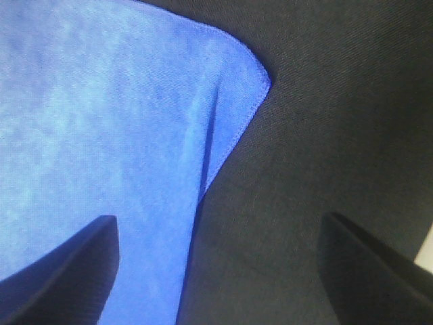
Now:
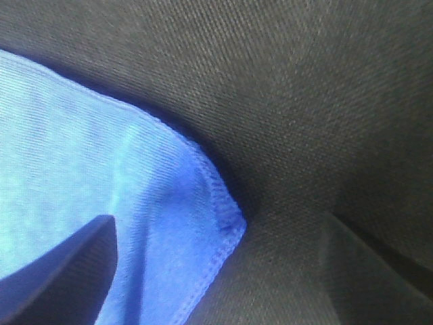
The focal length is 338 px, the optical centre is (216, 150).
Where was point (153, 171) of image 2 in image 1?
[221, 63]
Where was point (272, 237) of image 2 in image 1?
[282, 94]
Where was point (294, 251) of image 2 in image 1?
[292, 100]
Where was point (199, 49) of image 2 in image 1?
out of view
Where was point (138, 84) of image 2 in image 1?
[215, 18]
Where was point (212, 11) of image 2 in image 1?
out of view
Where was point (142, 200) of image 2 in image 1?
[215, 79]
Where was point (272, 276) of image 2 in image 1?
[282, 113]
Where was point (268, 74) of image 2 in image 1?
[281, 11]
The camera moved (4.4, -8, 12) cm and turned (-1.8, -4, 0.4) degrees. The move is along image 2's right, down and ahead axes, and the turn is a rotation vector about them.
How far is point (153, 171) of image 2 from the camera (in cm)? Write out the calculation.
Match in image 1: (221, 63)
Lens distortion: small
Corrected for the turn = (221, 63) rotated by (1.8, 4, -0.4) degrees = (244, 51)
Shift in y = 51 - 171 = -120 px
Pixels from centre = 51 - 150 = -99 px
Depth = (focal length * move down - pixels from centre * move ahead) / shift = (338 * (-8) - (-99) * 12) / (-120) = (-2704 - (-1188)) / (-120) = -1516 / (-120) = 12.6 cm
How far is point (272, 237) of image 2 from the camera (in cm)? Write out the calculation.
Match in image 1: (282, 94)
Lens distortion: small
Corrected for the turn = (282, 94) rotated by (1.8, 4, -0.4) degrees = (307, 81)
Shift in y = 81 - 237 = -156 px
Pixels from centre = 81 - 150 = -69 px
Depth = (focal length * move down - pixels from centre * move ahead) / shift = (338 * (-8) - (-69) * 12) / (-156) = (-2704 - (-828)) / (-156) = -1876 / (-156) = 12.0 cm
